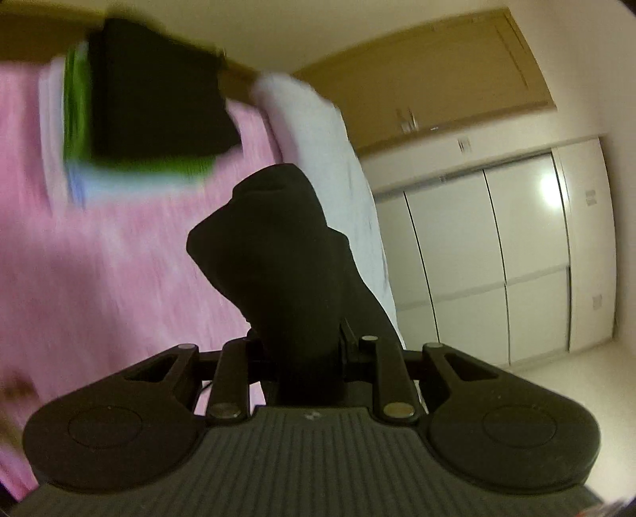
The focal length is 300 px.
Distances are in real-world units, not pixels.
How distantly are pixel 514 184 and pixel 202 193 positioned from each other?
218.7 centimetres

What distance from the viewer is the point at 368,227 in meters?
1.094

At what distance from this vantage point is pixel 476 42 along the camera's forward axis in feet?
4.693

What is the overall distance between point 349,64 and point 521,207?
5.482 ft

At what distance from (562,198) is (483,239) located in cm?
80.1

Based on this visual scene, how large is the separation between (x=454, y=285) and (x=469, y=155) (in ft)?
3.342

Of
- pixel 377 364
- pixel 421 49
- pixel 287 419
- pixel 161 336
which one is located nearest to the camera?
pixel 287 419

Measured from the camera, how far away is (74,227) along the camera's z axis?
0.315 meters

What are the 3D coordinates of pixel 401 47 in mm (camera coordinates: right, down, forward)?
(630, -1427, 1624)

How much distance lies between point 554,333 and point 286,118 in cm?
258.8

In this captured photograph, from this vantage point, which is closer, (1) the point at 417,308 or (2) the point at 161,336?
(2) the point at 161,336

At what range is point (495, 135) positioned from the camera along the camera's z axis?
5.662 feet

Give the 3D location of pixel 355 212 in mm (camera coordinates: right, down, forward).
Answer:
(155, -142, 1032)

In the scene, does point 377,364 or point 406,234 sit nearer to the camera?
point 377,364

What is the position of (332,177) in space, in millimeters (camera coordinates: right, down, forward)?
(71, -243, 943)

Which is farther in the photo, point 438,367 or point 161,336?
point 161,336

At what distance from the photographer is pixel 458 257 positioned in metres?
2.106

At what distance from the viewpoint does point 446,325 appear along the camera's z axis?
7.205 feet

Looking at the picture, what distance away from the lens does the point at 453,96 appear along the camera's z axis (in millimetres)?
1672

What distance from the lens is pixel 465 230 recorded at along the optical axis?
204.2cm

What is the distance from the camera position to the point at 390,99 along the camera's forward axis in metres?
1.823

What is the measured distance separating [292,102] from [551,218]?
2158mm

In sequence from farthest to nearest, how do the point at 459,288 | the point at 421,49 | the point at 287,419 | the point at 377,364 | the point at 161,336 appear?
the point at 459,288
the point at 421,49
the point at 161,336
the point at 377,364
the point at 287,419
